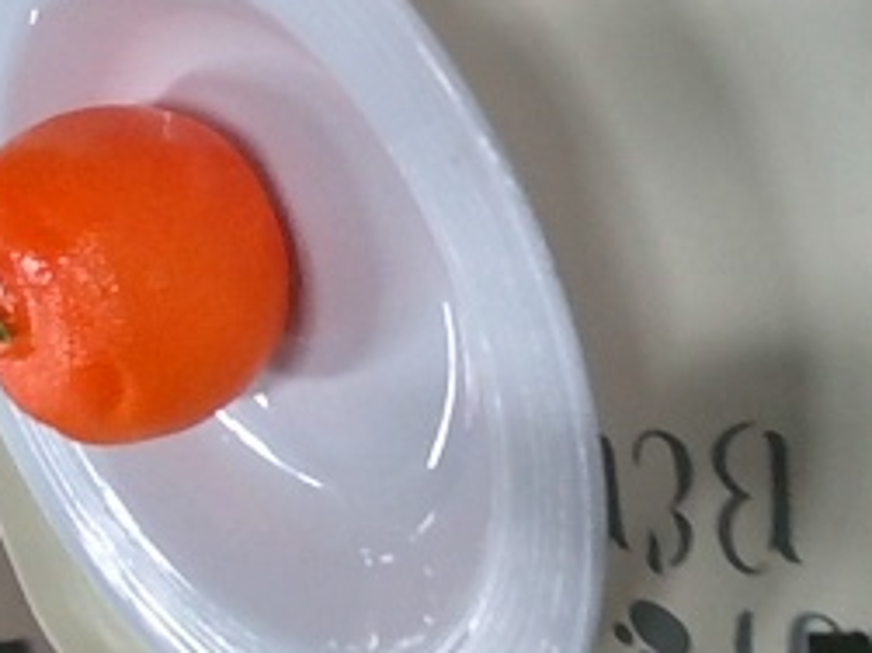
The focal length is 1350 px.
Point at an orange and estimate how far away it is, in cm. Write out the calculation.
Pixel: (123, 272)
Edges: (53, 120), (204, 421)
Size in the image = √((204 − 53)² + (421 − 120)²) = 337 px
Actual size ≈ 7.3 cm
Depth = focal length × actual size ÷ size in the image = 1350 × 7.3 ÷ 337 = 29.2 cm
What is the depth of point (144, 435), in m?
0.29
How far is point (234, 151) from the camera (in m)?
0.30
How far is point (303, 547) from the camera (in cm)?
33.4
